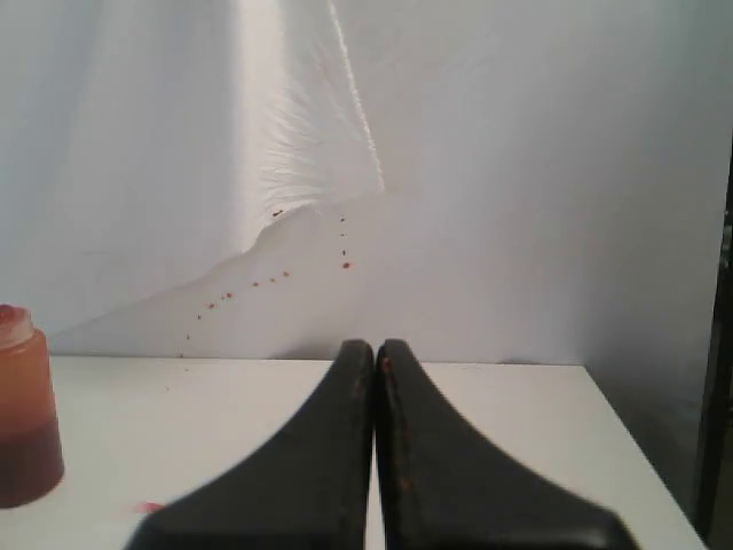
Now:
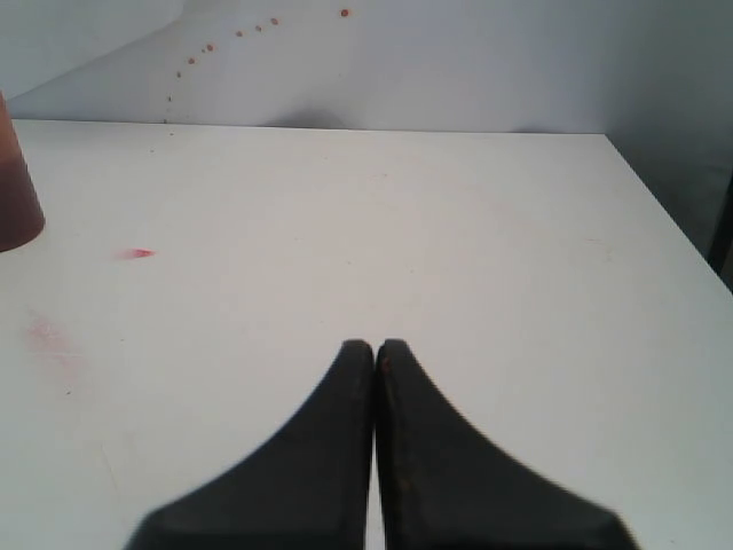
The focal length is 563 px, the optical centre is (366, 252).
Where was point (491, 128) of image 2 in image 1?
[479, 360]
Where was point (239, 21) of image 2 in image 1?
[256, 274]
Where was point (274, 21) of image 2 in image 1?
[285, 273]
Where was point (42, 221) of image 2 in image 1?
[62, 472]
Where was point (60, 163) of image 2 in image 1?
[83, 404]
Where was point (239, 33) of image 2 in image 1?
[256, 284]
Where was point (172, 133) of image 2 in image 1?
[187, 368]
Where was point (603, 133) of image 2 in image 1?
[581, 365]
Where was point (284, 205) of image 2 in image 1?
hidden
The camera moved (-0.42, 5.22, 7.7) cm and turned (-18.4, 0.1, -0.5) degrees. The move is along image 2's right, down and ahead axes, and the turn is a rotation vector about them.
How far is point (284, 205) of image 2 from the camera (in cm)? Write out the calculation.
Match in image 1: hidden, so can't triangulate
Depth by eye ≈ 55.1 cm
